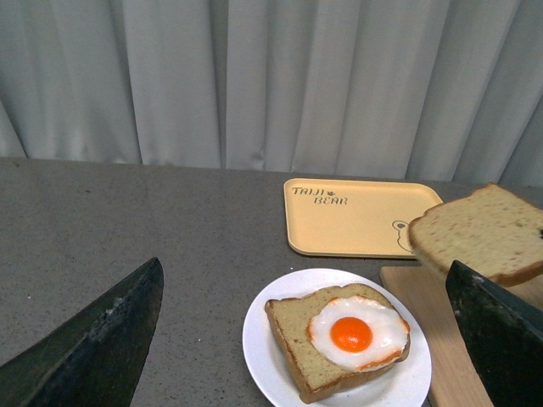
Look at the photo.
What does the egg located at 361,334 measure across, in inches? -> 3.4 inches
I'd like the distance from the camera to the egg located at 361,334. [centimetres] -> 33.0 centimetres
